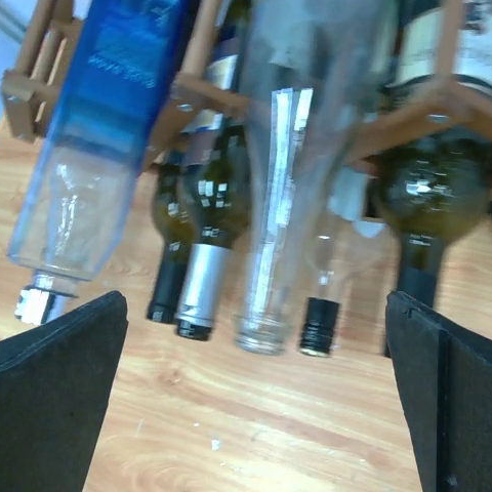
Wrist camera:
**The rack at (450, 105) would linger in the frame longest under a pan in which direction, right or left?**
right

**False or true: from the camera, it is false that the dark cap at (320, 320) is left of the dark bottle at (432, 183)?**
false

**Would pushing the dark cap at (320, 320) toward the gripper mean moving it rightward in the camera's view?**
no

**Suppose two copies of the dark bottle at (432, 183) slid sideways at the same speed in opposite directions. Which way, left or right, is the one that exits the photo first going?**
right

